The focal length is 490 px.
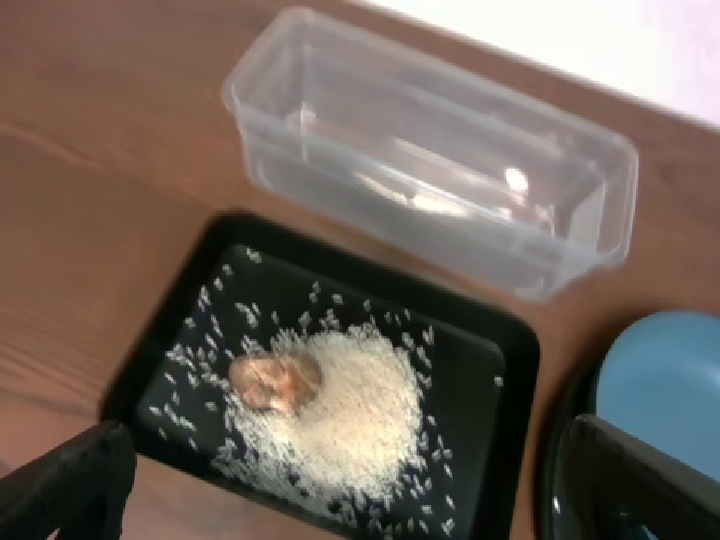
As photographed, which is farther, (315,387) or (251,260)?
(251,260)

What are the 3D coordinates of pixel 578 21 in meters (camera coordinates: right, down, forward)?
(0.243, -0.277, 0.544)

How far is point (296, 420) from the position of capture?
1.136 ft

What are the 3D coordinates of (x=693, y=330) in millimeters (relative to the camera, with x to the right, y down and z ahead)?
(273, 50, 401)

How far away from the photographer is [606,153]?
40.3 cm

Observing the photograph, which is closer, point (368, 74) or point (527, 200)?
point (368, 74)

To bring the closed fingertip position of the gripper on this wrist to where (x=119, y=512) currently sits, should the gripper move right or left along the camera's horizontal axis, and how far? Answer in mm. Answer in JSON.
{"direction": "left", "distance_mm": 42}

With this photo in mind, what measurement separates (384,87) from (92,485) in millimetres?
424

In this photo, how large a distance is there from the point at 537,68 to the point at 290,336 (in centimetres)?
45.1

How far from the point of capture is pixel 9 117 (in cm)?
43.6

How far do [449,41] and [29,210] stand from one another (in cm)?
48.2

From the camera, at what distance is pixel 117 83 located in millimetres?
475

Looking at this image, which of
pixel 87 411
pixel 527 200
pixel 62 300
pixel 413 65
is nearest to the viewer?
pixel 87 411

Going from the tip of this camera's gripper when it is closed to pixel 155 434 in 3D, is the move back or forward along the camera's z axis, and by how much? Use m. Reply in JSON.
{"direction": "forward", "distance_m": 0.234}

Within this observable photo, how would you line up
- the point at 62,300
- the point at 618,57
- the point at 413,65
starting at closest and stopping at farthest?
the point at 62,300 → the point at 413,65 → the point at 618,57

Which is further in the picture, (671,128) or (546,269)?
(671,128)

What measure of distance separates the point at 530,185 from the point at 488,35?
0.23 metres

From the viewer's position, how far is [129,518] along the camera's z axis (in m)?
0.31

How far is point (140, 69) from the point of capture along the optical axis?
0.49 metres

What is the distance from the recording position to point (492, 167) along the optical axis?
18.67 inches

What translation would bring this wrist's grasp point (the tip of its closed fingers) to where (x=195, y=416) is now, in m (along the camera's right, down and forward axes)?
(-0.112, 0.069, 0.243)

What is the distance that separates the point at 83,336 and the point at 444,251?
0.952ft

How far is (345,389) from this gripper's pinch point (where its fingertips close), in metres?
0.27

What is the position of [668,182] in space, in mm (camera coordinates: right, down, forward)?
(334, -95, 531)

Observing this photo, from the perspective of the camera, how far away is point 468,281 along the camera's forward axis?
43.3 centimetres

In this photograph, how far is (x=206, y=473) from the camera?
324 millimetres

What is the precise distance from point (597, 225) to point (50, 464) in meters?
0.40
